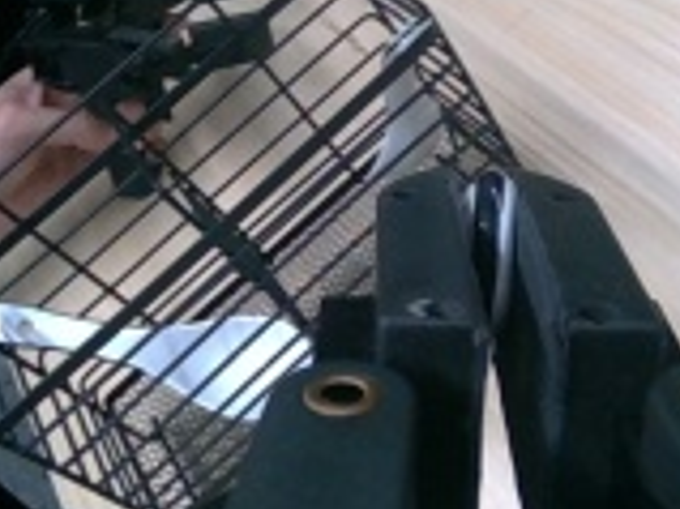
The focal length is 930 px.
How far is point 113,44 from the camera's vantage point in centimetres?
45.3

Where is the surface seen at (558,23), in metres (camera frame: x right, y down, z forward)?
(0.110, -0.116, 0.457)

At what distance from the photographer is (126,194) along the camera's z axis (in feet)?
1.79

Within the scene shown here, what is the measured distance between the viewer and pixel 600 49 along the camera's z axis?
0.43 meters

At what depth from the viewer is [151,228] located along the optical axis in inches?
20.82

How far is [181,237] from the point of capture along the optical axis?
512 millimetres

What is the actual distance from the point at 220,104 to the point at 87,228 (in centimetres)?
10.7

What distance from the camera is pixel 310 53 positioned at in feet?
1.78

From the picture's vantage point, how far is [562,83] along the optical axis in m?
0.44

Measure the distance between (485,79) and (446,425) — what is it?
40.3cm

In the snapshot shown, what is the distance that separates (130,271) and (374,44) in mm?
183

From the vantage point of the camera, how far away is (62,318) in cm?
37.9

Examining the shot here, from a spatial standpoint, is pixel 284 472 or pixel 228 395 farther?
pixel 228 395

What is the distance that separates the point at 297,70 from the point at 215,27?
0.10 m

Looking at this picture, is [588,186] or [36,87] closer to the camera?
[588,186]

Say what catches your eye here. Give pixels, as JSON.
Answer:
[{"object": "spoon handle", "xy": [489, 237]}]

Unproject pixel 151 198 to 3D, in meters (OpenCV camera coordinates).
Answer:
(-0.108, -0.033, 0.541)

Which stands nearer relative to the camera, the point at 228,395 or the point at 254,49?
the point at 228,395
